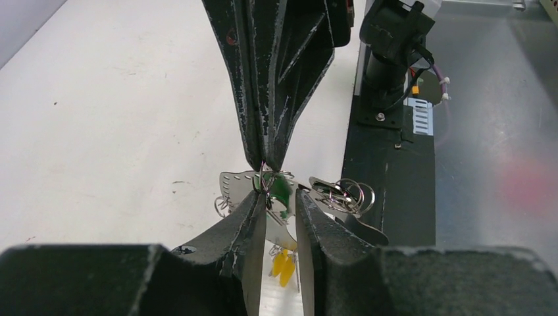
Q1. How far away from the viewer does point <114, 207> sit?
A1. 410 mm

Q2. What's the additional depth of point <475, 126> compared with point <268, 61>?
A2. 323 mm

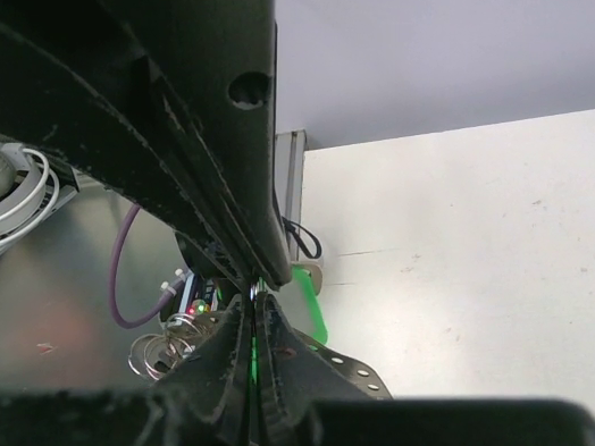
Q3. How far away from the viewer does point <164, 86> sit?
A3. 73 mm

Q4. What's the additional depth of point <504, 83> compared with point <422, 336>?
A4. 248 mm

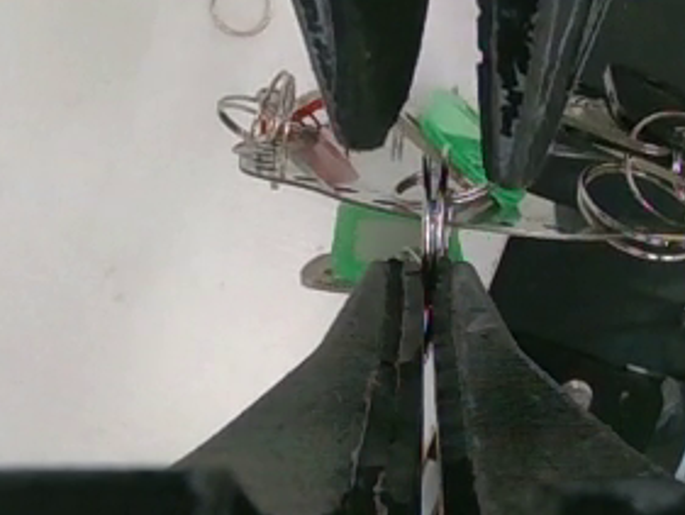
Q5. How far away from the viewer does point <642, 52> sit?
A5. 386 mm

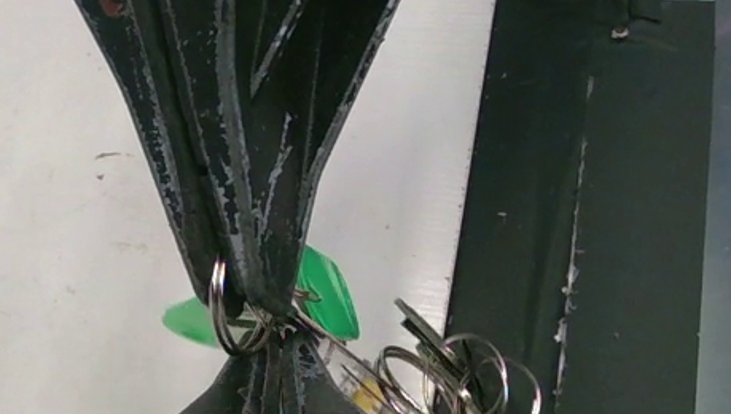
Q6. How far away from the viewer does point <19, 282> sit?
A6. 415 mm

